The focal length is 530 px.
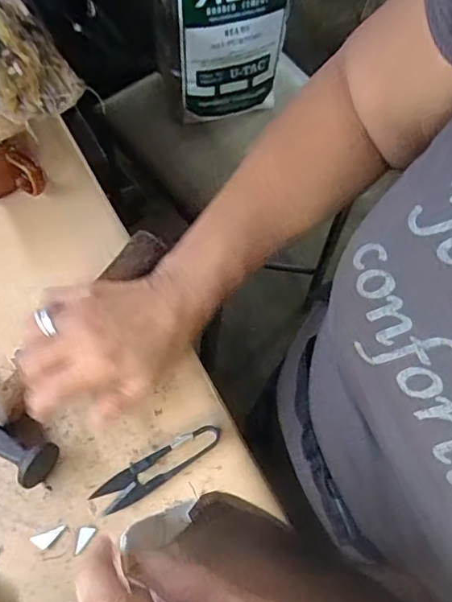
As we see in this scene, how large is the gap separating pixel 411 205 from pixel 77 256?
11.06 inches

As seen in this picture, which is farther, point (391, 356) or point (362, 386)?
point (362, 386)

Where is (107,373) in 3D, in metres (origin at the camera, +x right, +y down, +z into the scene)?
(-0.074, 0.046, 0.327)

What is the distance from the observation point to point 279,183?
13.96 inches

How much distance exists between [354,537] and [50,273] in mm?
304

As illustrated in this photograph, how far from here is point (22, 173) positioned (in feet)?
1.445

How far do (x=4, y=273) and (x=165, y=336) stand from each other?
0.569 feet

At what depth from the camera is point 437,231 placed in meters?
0.243

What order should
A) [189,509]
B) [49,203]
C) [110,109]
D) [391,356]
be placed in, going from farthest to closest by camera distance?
[110,109]
[49,203]
[391,356]
[189,509]

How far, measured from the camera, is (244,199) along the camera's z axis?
14.15 inches

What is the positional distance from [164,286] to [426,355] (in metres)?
0.176

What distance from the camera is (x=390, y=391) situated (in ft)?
0.808

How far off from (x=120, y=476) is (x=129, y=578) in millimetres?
180

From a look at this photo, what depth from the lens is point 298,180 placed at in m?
0.352

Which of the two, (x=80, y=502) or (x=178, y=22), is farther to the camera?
(x=178, y=22)

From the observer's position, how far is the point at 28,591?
0.316 metres

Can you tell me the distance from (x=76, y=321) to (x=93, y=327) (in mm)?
15

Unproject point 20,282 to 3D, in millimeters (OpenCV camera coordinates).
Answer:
(-162, -12, 428)

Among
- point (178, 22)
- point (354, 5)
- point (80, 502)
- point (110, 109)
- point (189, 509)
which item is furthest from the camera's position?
point (354, 5)

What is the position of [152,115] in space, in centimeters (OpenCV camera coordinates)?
(-10.3, -25.3, 81.2)

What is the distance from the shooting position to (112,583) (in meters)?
0.164

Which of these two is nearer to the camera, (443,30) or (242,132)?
(443,30)

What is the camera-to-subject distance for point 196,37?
0.703 meters
